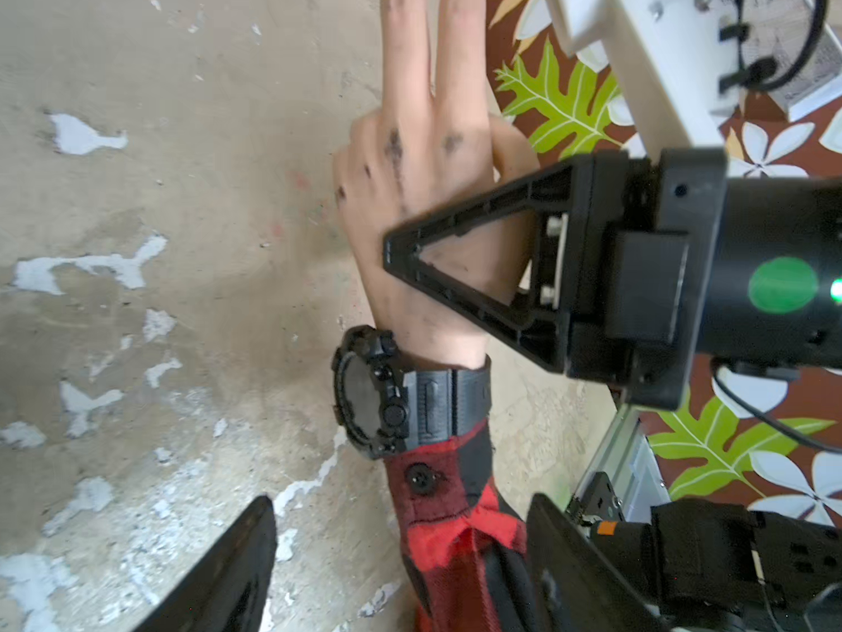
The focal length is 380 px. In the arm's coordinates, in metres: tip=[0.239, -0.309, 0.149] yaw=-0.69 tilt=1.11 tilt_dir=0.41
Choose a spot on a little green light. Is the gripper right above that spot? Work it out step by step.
Little green light: pixel (837, 288)
Spot straight below the gripper: (218, 510)
Offset right in the image ≈ 0.074 m
Offset up in the image ≈ 0.050 m
Image right, in the arm's axes = (cos(yaw), sin(yaw)) = (cos(-0.69), sin(-0.69)) = (0.771, -0.637)
Image up, in the arm's axes = (-sin(yaw), cos(yaw)) = (0.637, 0.771)
Move = offset right * image right + offset up * image up = 0.074 * (0.771, -0.637) + 0.050 * (0.637, 0.771) = (0.089, -0.009) m
New position = tip + move = (0.239, -0.309) + (0.089, -0.009) = (0.328, -0.318) m
Distance to move = sqrt(0.089^2 + (-0.009)^2) = 0.089 m
Lined up (within 0.02 m)? 0.089 >= 0.02, so no
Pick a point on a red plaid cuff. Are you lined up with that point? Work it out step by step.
Red plaid cuff: pixel (444, 497)
Spot straight below the gripper: (218, 510)
Offset right in the image ≈ 0.069 m
Offset up in the image ≈ 0.005 m
Image right, in the arm's axes = (cos(yaw), sin(yaw)) = (cos(-0.69), sin(-0.69)) = (0.771, -0.637)
Image up, in the arm's axes = (-sin(yaw), cos(yaw)) = (0.637, 0.771)
Move = offset right * image right + offset up * image up = 0.069 * (0.771, -0.637) + 0.005 * (0.637, 0.771) = (0.056, -0.040) m
New position = tip + move = (0.239, -0.309) + (0.056, -0.040) = (0.295, -0.349) m
Distance to move = sqrt(0.056^2 + (-0.040)^2) = 0.069 m
Lined up (within 0.02 m)? 0.069 >= 0.02, so no
